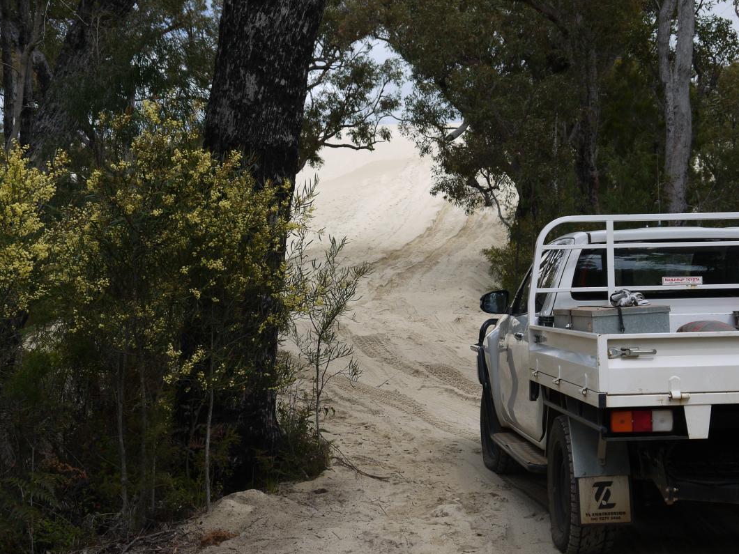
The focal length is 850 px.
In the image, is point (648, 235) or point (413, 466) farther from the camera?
point (413, 466)

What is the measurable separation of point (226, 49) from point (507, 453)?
401cm

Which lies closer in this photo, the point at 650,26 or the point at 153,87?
the point at 153,87

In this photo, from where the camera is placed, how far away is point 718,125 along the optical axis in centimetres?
3200

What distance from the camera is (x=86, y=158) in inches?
381

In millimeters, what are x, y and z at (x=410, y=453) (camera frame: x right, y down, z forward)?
(392, 1696, 8162)

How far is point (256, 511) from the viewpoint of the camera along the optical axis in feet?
19.7

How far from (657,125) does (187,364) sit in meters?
28.4

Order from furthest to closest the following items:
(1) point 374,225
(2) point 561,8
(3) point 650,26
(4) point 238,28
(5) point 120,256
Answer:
(1) point 374,225 → (3) point 650,26 → (2) point 561,8 → (4) point 238,28 → (5) point 120,256

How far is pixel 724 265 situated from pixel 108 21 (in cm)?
757

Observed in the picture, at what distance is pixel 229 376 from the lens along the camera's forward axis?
20.1ft

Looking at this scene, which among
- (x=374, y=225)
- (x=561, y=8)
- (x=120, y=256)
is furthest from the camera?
(x=374, y=225)

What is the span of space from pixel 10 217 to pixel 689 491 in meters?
4.36

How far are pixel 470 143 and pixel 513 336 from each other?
58.1ft

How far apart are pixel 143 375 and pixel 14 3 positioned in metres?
8.24

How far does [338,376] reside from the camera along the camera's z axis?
13.2 meters

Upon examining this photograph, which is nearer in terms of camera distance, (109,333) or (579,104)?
(109,333)

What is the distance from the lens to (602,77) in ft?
73.7

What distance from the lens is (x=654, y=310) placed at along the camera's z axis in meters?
5.04

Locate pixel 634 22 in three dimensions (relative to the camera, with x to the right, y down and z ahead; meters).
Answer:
(6.75, -6.50, 21.64)

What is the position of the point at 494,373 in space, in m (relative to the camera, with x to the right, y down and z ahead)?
(1.08, 0.83, 7.33)

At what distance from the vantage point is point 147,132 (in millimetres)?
5382

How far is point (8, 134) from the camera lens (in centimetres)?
1082
